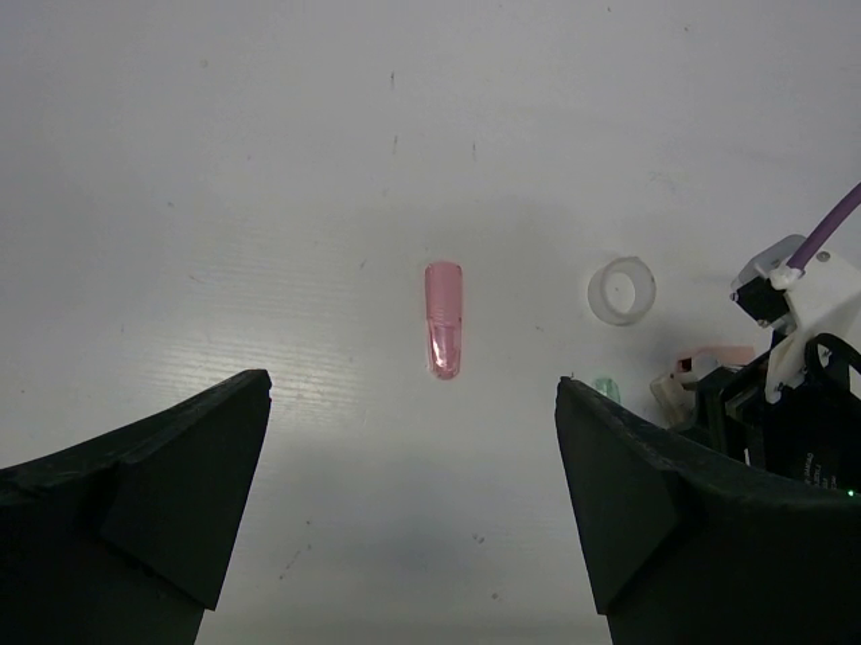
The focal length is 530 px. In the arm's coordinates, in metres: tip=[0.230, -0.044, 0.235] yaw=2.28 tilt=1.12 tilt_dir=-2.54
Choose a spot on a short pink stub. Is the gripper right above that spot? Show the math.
Short pink stub: pixel (444, 276)
Where the gripper would land: (350, 422)
Offset right in the picture ≈ 0.064 m
Offset up in the picture ≈ 0.106 m
Picture right, in the arm's axes = (cos(yaw), sin(yaw)) = (cos(2.28), sin(2.28)) = (-0.651, 0.759)
Picture up, in the arm's axes = (-sin(yaw), cos(yaw)) = (-0.759, -0.651)
Move = offset right × picture right + offset up × picture up = 0.064 × (-0.651, 0.759) + 0.106 × (-0.759, -0.651) = (-0.122, -0.020) m
Target = tip + move = (0.230, -0.044) + (-0.122, -0.020) = (0.108, -0.064) m
Length of the move = √((-0.122)² + (-0.020)²) = 0.124 m
Lined up (within 0.02 m)? 0.124 ≥ 0.02, so no
